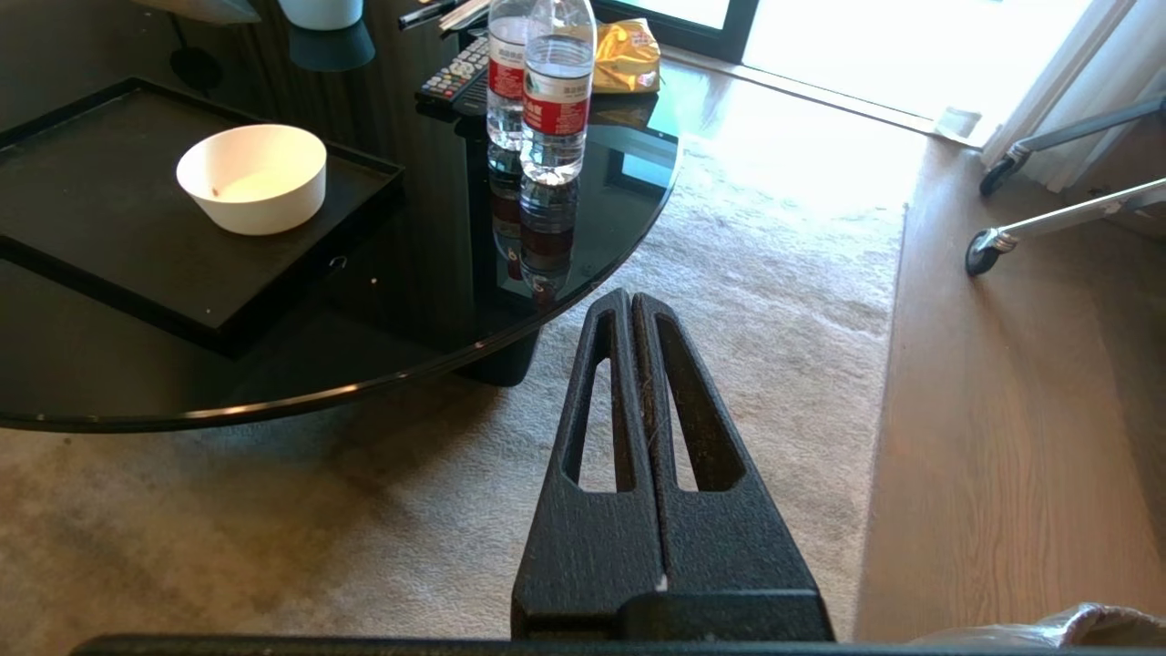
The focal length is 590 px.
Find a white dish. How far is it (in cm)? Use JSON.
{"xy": [252, 171], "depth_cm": 54.8}
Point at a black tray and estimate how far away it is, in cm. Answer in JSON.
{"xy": [107, 229], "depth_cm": 49.6}
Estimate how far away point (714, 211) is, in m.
1.356
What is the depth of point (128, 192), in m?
0.531
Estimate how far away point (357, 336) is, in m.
0.452
